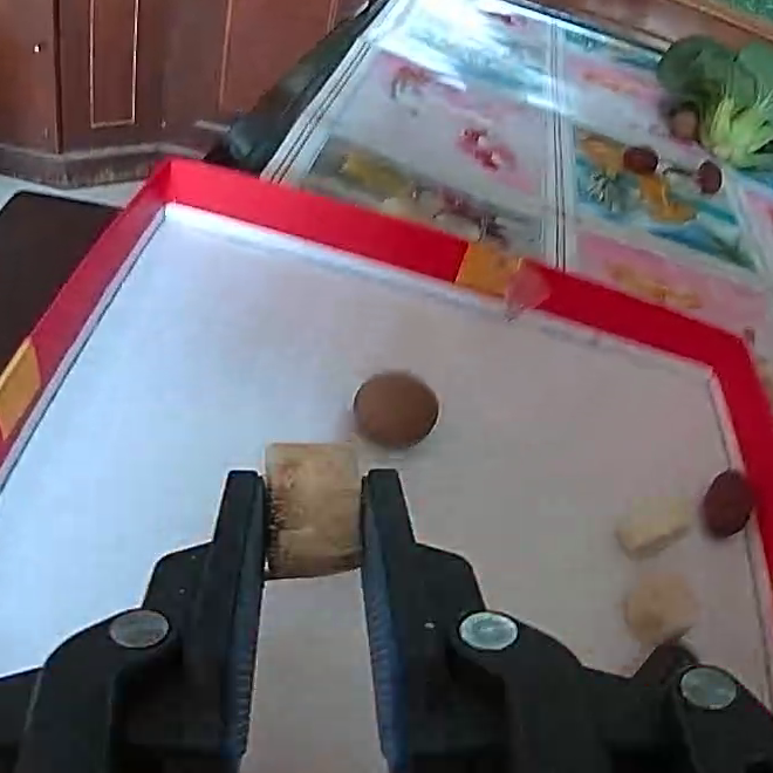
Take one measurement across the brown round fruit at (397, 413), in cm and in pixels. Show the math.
True span ≈ 2.6 cm
Edges: (365, 381), (422, 438)
Span in pixels = sqrt((422 - 365)^2 + (438 - 381)^2) = 81 px
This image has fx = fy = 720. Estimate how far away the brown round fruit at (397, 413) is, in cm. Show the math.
Depth = focal length * true span / span in pixels = 720 * 2.6 / 81 = 23.1 cm
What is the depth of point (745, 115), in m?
0.458
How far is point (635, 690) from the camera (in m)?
0.071
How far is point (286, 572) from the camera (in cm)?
11.3
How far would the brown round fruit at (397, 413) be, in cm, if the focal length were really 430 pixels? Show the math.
Depth = focal length * true span / span in pixels = 430 * 2.6 / 81 = 13.8 cm
